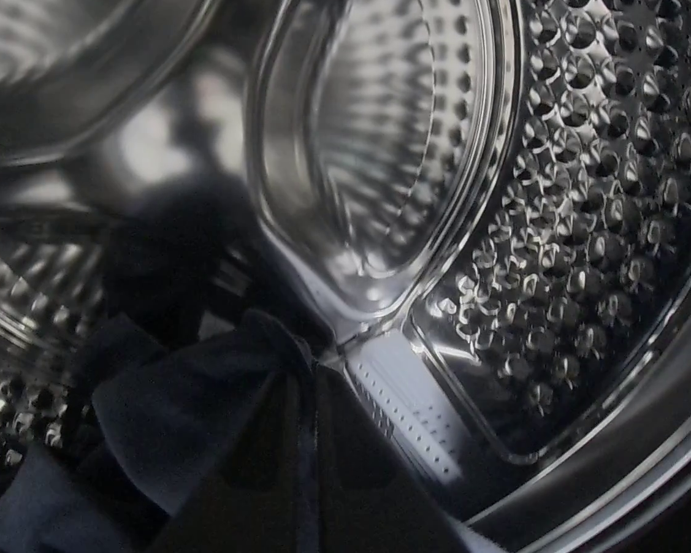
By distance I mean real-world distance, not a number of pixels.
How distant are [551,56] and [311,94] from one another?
0.573 feet

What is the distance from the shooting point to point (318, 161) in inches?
7.34

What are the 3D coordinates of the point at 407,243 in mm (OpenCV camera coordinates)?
(59, -30, 304)

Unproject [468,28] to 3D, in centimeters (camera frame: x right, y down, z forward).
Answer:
(10.9, -19.3, 20.2)

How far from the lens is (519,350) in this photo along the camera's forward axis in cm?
23.7

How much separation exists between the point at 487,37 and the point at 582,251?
0.177 meters

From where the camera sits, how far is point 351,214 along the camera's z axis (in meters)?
0.240

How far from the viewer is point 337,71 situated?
0.508 ft

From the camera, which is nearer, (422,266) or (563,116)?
(563,116)

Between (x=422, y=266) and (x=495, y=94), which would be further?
(x=422, y=266)

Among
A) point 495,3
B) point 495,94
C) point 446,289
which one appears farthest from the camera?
point 446,289

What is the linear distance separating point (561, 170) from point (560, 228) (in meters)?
0.041

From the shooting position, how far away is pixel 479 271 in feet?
0.911

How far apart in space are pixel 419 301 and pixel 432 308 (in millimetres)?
18

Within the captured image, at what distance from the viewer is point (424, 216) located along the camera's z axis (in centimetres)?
30.2

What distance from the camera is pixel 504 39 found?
7.44 inches

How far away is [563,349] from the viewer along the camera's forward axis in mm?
209
